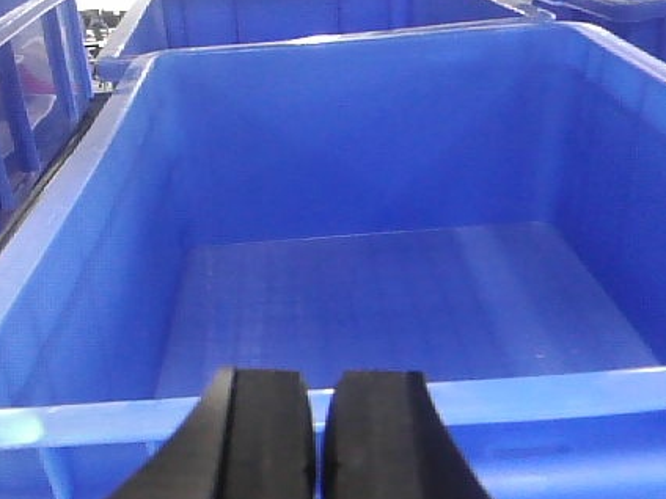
**Question:** which is deeper the spot at <468, 88> or the spot at <44, 458>
**Answer:** spot at <468, 88>

**Question:** What distance separates the spot at <161, 291> from the spot at <468, 88> (centimeters)? Just the number.
**Answer:** 27.0

**Question:** Who is nearer to the camera, the spot at <126, 152> or the spot at <313, 335>?
**Answer:** spot at <126, 152>

